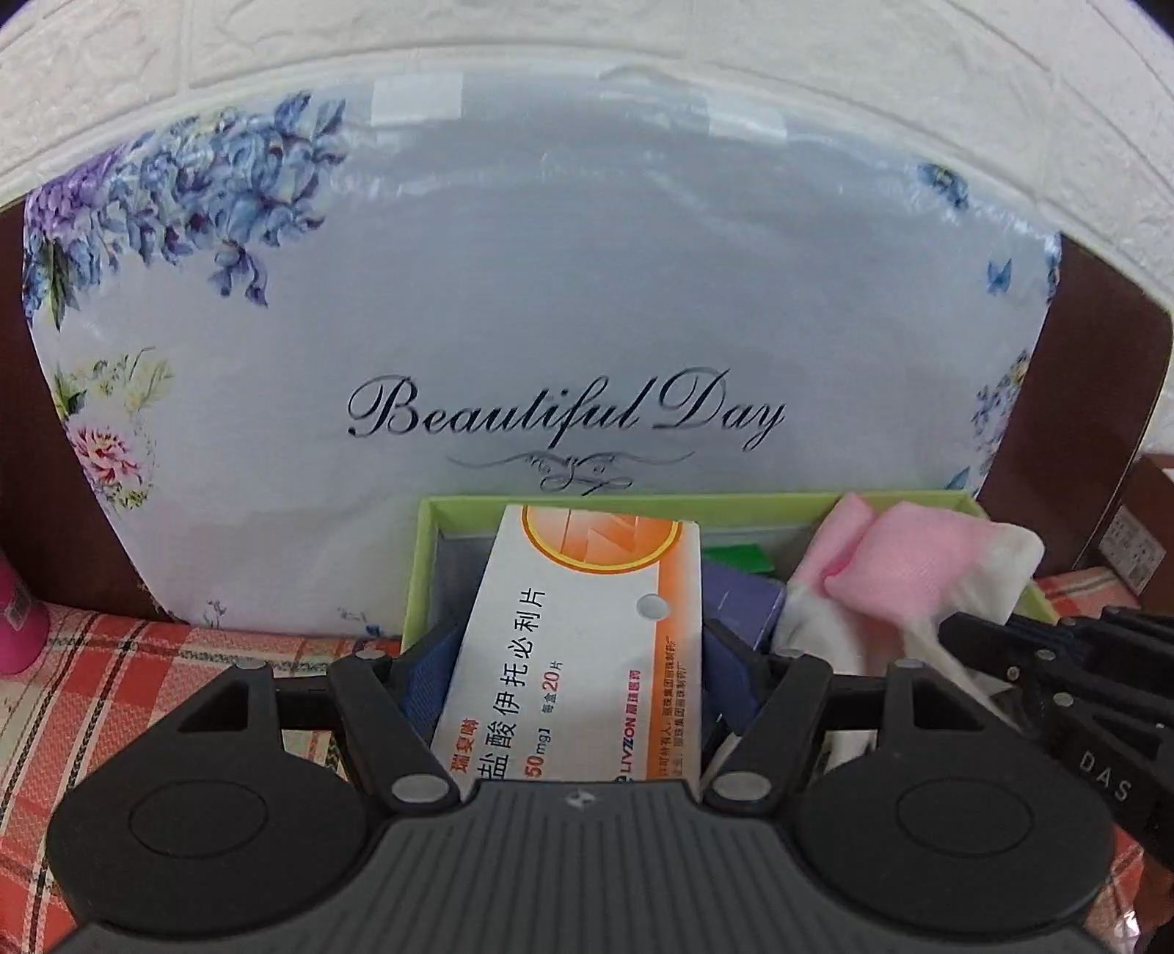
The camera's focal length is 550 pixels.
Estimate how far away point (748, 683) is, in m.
0.106
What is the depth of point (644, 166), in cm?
15.2
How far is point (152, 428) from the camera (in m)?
0.180
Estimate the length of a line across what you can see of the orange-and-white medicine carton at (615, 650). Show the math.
Physical span ≈ 6.0 cm
Endpoints: (461, 650), (700, 650)
Span in pixels = 700 - 461 = 239 px
